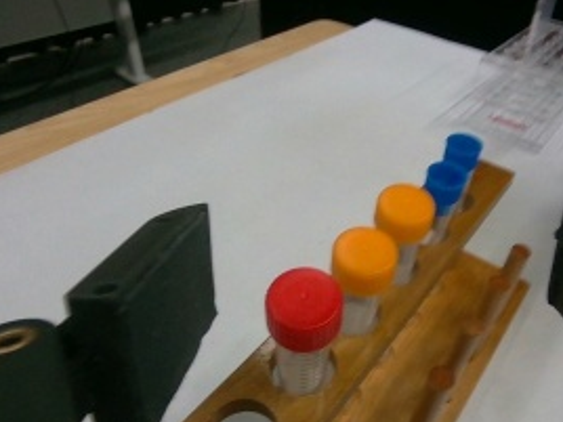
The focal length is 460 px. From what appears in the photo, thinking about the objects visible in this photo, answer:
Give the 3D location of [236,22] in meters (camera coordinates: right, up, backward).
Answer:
(-0.232, 1.005, -2.485)

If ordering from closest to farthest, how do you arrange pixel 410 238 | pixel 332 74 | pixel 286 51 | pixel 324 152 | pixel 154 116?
pixel 410 238 < pixel 324 152 < pixel 154 116 < pixel 332 74 < pixel 286 51

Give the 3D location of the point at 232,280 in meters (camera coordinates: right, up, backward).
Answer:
(-0.031, -0.045, -0.300)

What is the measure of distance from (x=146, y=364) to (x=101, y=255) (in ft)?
0.887

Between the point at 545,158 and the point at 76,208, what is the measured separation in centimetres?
40.1

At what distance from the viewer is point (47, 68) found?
2013 mm

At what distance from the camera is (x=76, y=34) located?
6.997 feet

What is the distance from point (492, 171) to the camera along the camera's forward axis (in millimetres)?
241

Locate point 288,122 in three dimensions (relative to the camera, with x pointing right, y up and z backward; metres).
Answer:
(0.008, 0.087, -0.455)

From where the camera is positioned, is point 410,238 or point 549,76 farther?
point 549,76

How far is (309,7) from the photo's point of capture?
142.9 centimetres

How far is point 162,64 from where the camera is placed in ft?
6.799

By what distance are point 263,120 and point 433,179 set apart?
0.988 ft

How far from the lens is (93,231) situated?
1.110 feet

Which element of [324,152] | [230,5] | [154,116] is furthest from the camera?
[230,5]

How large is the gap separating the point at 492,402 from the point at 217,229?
0.211 m

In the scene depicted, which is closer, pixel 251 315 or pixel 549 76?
pixel 251 315

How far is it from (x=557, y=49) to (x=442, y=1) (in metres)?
0.743

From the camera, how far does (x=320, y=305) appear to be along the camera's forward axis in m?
0.119

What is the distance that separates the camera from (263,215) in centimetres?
34.8

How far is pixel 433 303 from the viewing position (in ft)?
0.851

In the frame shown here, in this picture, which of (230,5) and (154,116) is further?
(230,5)

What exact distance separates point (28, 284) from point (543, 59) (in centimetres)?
45.0
